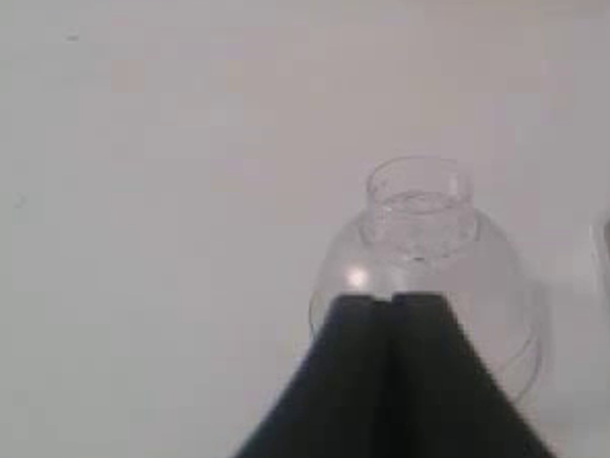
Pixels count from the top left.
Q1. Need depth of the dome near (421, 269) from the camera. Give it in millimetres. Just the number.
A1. 368

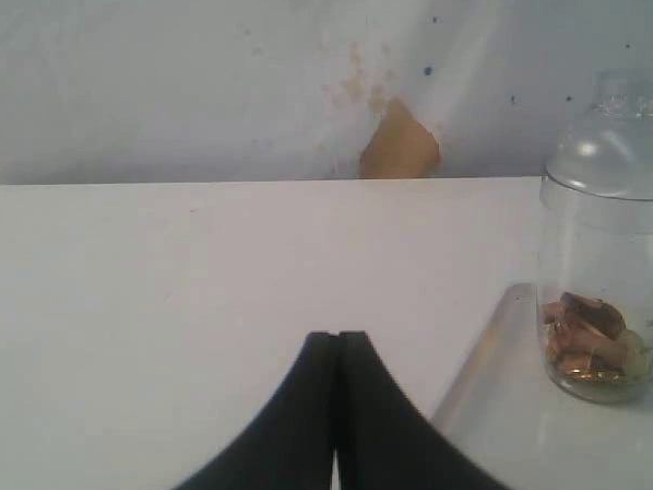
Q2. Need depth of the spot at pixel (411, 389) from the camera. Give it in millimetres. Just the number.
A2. 378

